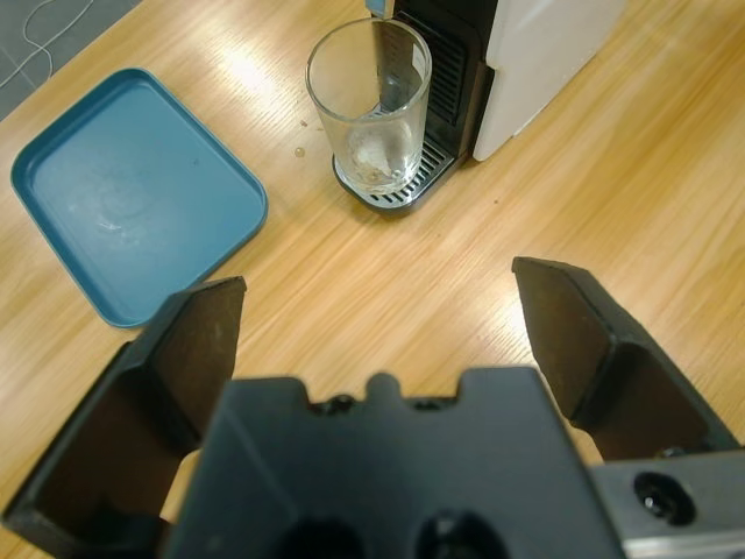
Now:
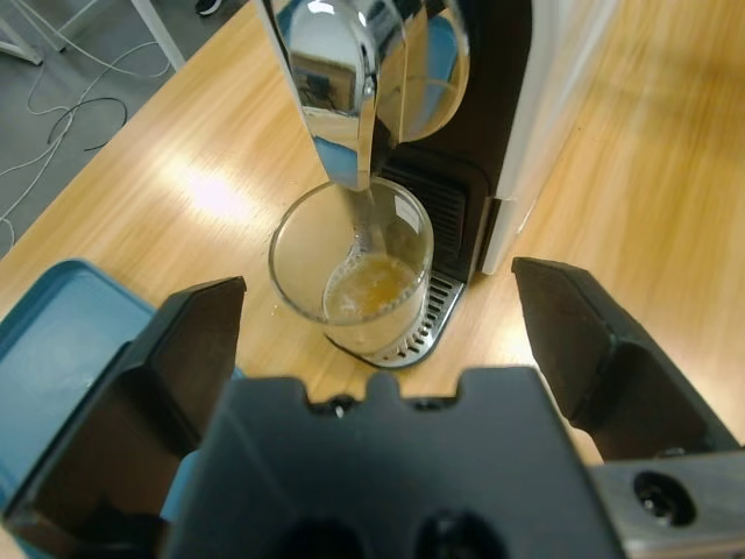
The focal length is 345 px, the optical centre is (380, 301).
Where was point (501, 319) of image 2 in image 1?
[476, 199]
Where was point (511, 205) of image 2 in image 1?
[501, 77]
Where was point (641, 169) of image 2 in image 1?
[637, 108]
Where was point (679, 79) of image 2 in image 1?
[703, 42]
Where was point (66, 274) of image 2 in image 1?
[128, 82]
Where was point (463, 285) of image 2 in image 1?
[454, 160]
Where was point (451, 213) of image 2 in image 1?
[453, 75]
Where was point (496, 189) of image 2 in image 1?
[486, 49]
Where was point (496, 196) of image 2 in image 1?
[486, 60]
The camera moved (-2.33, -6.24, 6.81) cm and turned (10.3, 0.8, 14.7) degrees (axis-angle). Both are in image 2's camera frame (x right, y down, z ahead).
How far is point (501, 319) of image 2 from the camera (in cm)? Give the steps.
In image 1: (476, 199)
Lens distortion: small
Corrected for the turn = (476, 199) rotated by (-10.3, -0.8, -14.7) degrees = (447, 244)
Shift in y = 244 - 319 = -75 px
Pixels from centre = 244 - 301 = -57 px
Depth = (focal length * move down - pixels from centre * move ahead) / shift = (345 * (-6.24) - (-57) * 6.81) / (-75) = (-2152.8 - (-388.17)) / (-75) = -1764.63 / (-75) = 23.5 cm
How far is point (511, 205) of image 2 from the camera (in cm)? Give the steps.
In image 1: (501, 77)
Lens distortion: small
Corrected for the turn = (501, 77) rotated by (-10.3, -0.8, -14.7) degrees = (437, 137)
Shift in x = 437 - 511 = -74 px
Pixels from centre = 437 - 380 = 57 px
Depth = (focal length * move right - pixels from centre * move ahead) / shift = (345 * (-2.33) - 57 * 6.81) / (-74) = (-803.85 - 388.17) / (-74) = -1192.02 / (-74) = 16.1 cm
